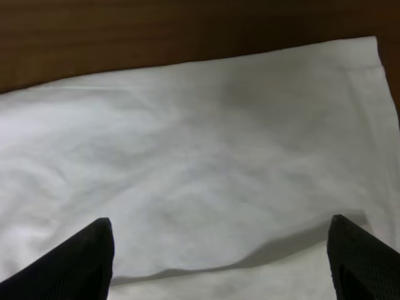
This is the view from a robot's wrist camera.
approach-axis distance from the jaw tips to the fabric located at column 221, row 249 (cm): 7.7
